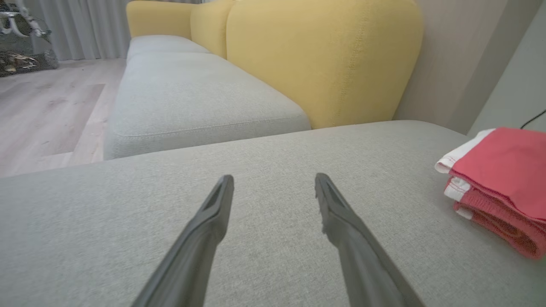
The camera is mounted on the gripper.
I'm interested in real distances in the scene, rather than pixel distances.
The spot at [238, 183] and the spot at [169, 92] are 0.473 m apart.
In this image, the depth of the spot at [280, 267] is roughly 0.184 m.
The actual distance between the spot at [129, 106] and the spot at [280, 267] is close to 0.574 m.
